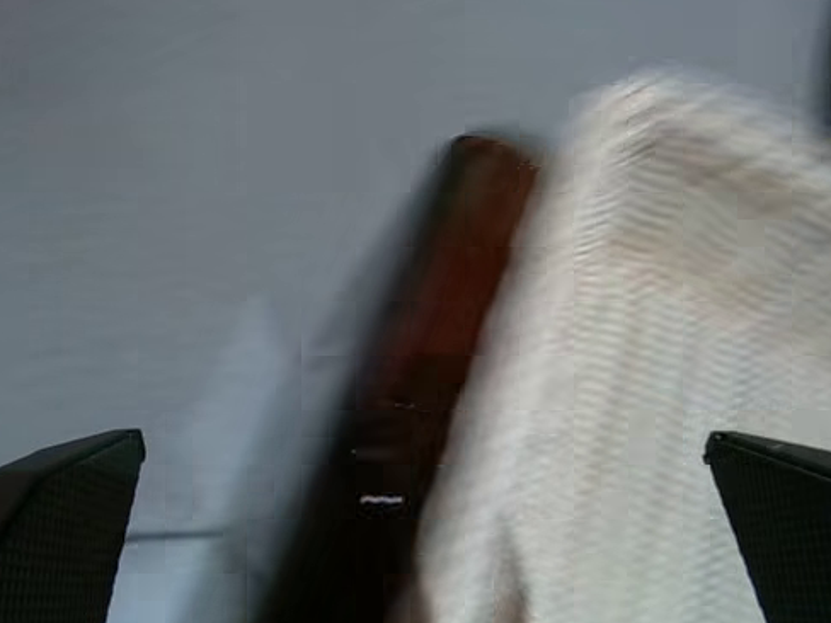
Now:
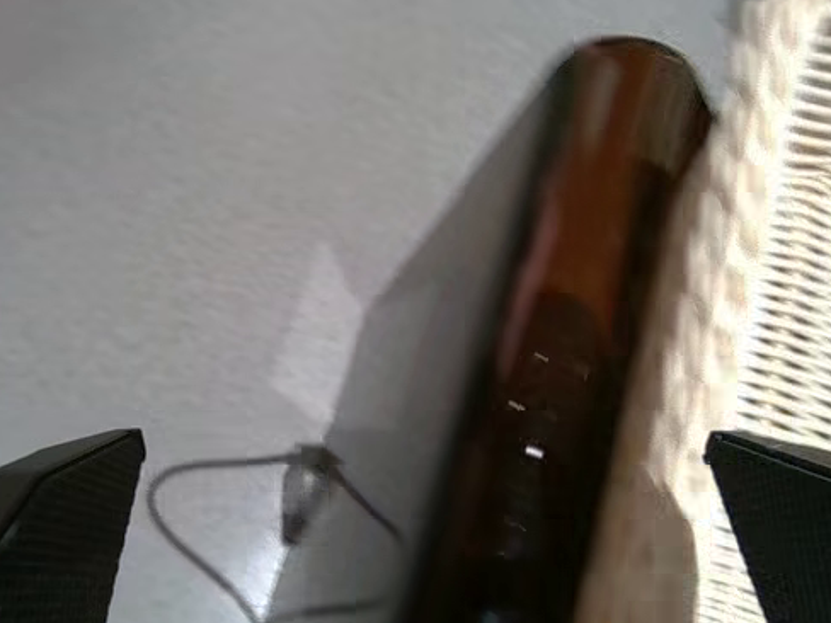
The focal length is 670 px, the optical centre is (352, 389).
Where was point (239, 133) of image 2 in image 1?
[184, 183]
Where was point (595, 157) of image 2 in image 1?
[470, 224]
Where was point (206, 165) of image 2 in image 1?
[149, 209]
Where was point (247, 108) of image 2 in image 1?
[195, 160]
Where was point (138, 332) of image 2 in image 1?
[62, 361]
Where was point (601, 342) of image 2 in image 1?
[460, 381]
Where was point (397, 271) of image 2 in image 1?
[322, 326]
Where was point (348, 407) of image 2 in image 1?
[262, 451]
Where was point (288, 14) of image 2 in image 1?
[243, 81]
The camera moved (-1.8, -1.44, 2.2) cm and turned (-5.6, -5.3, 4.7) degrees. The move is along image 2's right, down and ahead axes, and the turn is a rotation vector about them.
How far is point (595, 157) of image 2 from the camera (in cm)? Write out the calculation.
Same point in image 1: (470, 224)
Lens distortion: small
Without the rotation = (470, 224) rotated by (5.6, 5.3, -4.7) degrees = (522, 136)
Parallax in x = 522 - 595 = -73 px
Pixels from centre = 522 - 352 = 170 px
Depth = (focal length * move right - pixels from centre * move ahead) / parallax = (670 * (-1.8) - 170 * 2.2) / (-73) = (-1206 - 374) / (-73) = -1580 / (-73) = 21.6 cm
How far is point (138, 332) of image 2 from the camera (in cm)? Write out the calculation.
Same point in image 1: (62, 361)
Lens distortion: small
Without the rotation = (62, 361) rotated by (5.6, 5.3, -4.7) degrees = (127, 318)
Parallax in y = 318 - 332 = -14 px
Pixels from centre = 318 - 389 = -71 px
Depth = (focal length * move down - pixels from centre * move ahead) / parallax = (670 * (-1.44) - (-71) * 2.2) / (-14) = (-964.8 - (-156.2)) / (-14) = -808.6 / (-14) = 57.8 cm
